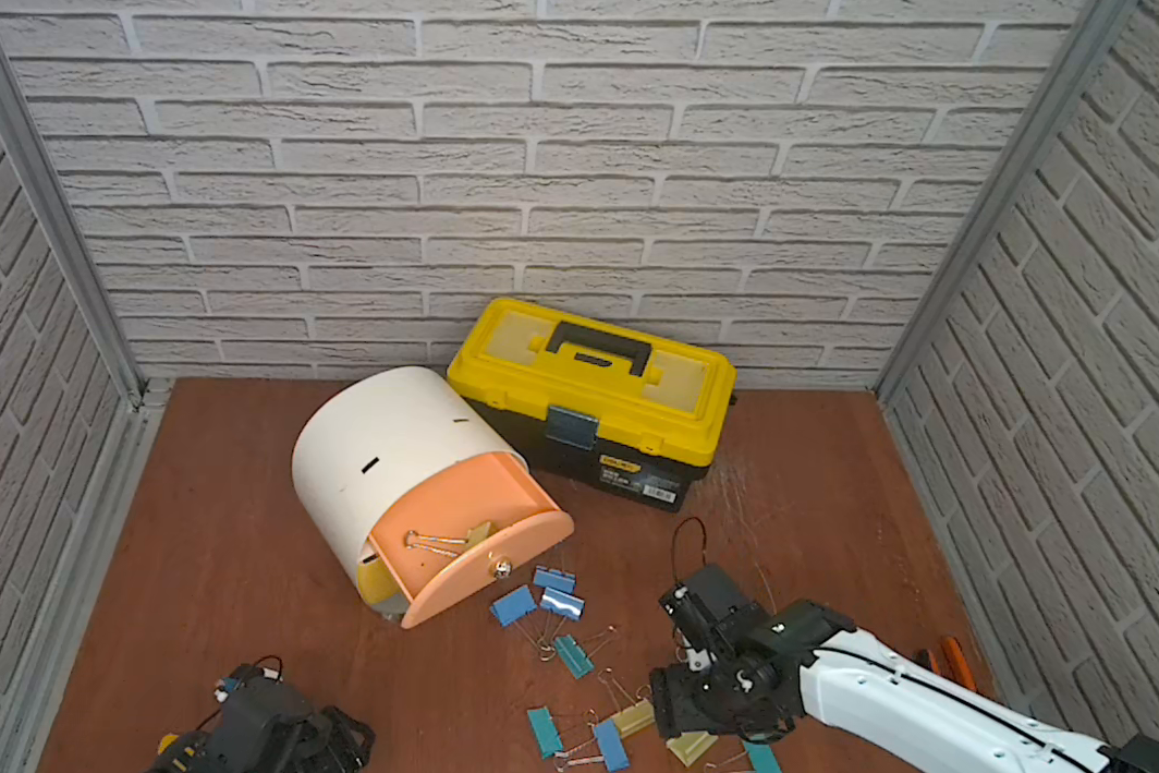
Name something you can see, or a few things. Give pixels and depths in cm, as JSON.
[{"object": "round white drawer cabinet", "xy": [374, 433], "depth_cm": 89.6}, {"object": "blue binder clip shiny", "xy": [565, 604], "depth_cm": 97.9}, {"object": "teal binder clip", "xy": [573, 654], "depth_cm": 94.0}, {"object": "yellow black toolbox", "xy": [638, 419], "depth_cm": 97.8}, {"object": "blue binder clip", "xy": [519, 602], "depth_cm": 98.6}]
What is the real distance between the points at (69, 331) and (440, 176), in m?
0.553
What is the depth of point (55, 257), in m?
1.046
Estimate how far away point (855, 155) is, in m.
0.975
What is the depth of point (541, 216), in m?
1.035
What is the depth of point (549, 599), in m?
0.989
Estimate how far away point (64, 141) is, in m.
0.965
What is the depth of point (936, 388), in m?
1.155
